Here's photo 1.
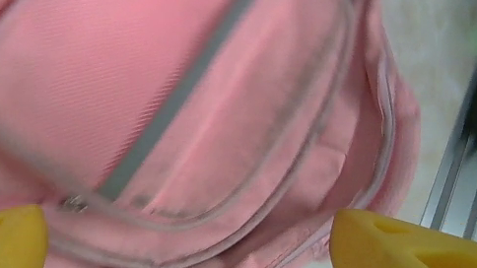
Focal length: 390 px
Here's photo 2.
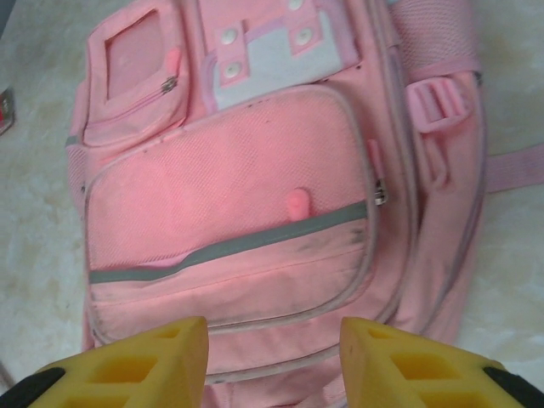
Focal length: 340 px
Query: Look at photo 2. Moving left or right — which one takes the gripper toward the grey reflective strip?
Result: Right
